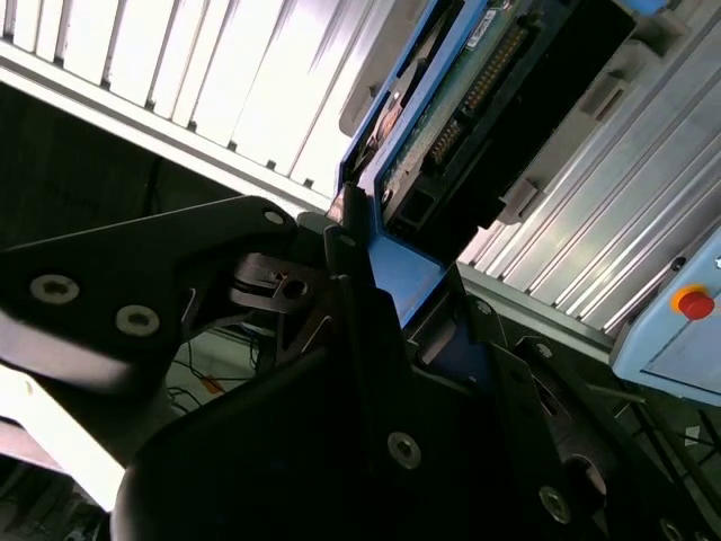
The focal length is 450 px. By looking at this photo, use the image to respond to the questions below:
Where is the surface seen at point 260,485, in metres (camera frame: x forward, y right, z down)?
(0.058, -0.013, 0.029)

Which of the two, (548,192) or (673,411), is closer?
(548,192)

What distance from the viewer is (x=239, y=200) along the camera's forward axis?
109 millimetres

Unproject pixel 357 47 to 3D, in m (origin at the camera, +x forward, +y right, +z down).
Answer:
(0.377, -0.001, -0.187)

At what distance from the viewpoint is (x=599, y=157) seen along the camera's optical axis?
1.397 feet

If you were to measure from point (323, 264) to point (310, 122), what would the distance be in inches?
12.88

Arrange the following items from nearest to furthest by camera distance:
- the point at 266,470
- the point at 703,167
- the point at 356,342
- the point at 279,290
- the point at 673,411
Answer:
1. the point at 266,470
2. the point at 356,342
3. the point at 279,290
4. the point at 703,167
5. the point at 673,411

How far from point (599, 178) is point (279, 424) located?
1.510ft

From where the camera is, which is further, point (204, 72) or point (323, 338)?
point (204, 72)

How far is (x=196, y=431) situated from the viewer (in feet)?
0.20

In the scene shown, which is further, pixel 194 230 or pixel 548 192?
pixel 548 192

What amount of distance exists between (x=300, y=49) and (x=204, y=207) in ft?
1.07

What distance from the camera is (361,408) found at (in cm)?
7.0

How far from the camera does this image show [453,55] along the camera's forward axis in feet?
0.44

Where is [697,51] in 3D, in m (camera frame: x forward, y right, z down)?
(0.378, 0.290, -0.185)

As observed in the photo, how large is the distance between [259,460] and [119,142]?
136.0cm

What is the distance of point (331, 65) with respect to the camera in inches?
15.12

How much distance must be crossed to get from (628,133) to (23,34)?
1.769ft

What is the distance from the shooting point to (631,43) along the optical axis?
0.34 m

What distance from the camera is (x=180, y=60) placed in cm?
38.1

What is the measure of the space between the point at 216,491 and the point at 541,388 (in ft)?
0.28

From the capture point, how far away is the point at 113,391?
0.07m

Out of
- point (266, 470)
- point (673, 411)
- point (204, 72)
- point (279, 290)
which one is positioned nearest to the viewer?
point (266, 470)
